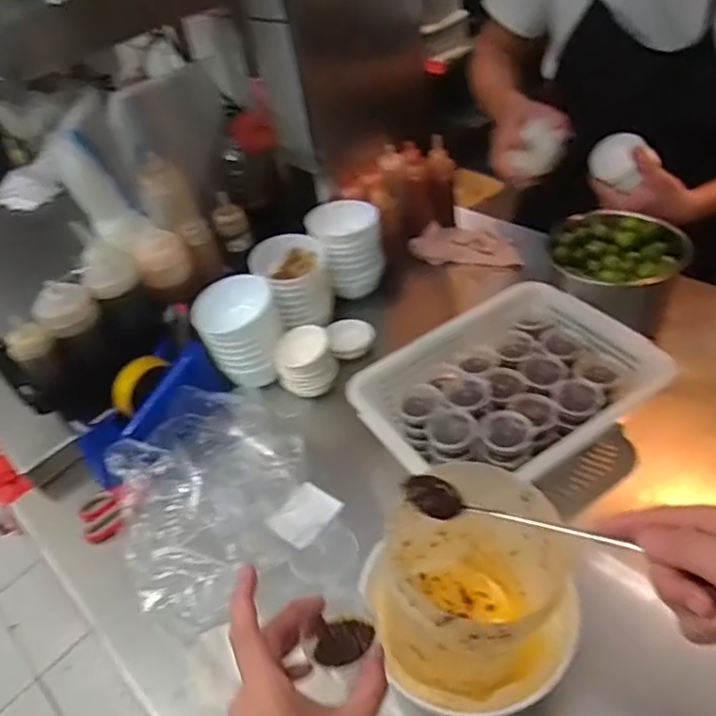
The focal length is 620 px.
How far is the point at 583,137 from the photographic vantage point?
40.31 inches

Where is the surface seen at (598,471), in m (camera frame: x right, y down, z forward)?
(0.274, 0.129, 0.708)

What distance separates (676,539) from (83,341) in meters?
0.71

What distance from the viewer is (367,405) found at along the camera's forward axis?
2.336 ft

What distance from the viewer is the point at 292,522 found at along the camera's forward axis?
70.0 centimetres

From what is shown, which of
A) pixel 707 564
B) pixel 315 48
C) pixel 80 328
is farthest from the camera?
pixel 315 48

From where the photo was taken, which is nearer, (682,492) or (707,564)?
(707,564)

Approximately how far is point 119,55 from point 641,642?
1.32 m

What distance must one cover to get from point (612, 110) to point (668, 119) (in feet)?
0.28

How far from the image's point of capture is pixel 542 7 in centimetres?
96.0

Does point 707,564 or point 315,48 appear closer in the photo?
point 707,564

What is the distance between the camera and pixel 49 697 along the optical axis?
1.43 meters

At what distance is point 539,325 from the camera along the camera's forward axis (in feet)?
2.56

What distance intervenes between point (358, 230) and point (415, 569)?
494mm

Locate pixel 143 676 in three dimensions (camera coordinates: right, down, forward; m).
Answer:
(-0.221, 0.326, 0.643)

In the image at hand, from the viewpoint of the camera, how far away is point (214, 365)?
84.8cm

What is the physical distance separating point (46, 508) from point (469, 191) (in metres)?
2.28

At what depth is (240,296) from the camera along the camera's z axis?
33.26 inches

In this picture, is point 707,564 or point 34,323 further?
point 34,323

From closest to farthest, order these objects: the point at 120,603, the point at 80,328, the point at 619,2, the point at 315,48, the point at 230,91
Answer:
the point at 120,603 < the point at 80,328 < the point at 619,2 < the point at 230,91 < the point at 315,48

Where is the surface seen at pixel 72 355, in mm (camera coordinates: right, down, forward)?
(-367, -4, 792)

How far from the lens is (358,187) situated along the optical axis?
996mm

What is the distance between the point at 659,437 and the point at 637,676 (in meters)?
0.35
